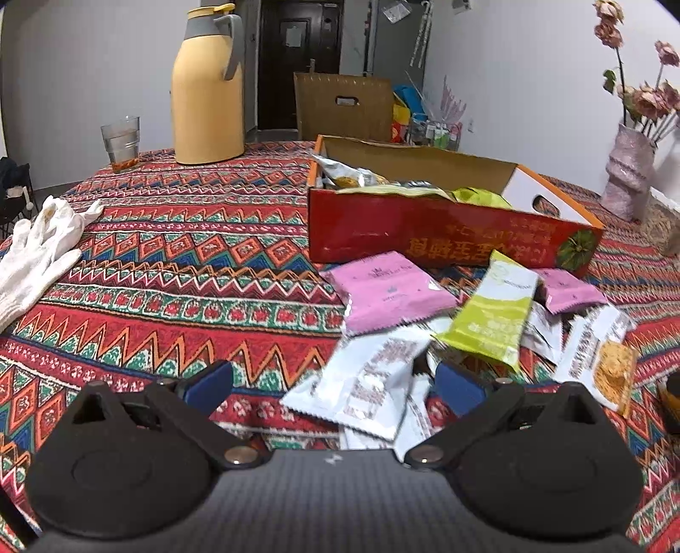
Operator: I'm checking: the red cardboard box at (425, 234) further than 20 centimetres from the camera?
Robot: yes
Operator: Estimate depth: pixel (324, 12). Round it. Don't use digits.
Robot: three hundred twenty-seven centimetres
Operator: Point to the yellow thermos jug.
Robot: (208, 89)
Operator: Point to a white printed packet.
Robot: (370, 383)
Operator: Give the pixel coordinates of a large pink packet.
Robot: (387, 292)
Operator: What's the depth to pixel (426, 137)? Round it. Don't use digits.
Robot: one hundred eighty-eight centimetres
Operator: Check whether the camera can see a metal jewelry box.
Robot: no
